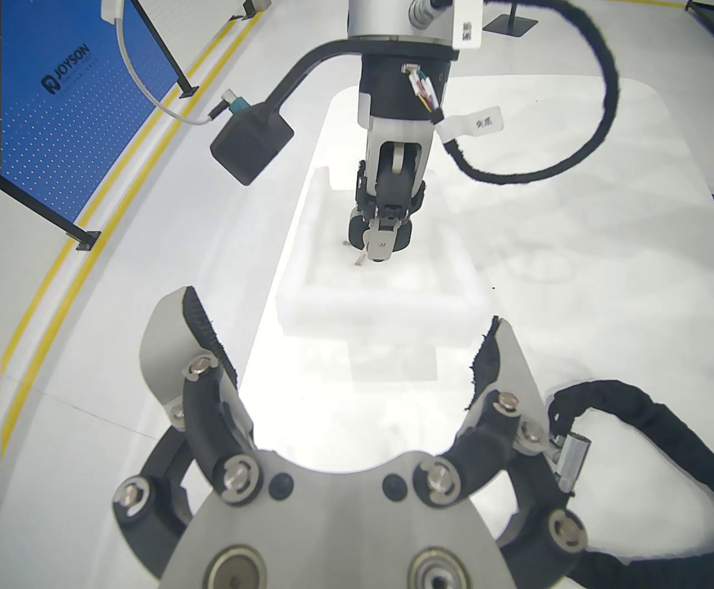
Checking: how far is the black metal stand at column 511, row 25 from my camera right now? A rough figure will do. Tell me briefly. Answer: About 1621 millimetres.
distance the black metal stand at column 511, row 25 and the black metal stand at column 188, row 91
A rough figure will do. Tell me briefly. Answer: Somewhere around 2462 millimetres.
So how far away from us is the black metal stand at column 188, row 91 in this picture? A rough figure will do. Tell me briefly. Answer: 2090 millimetres or so.
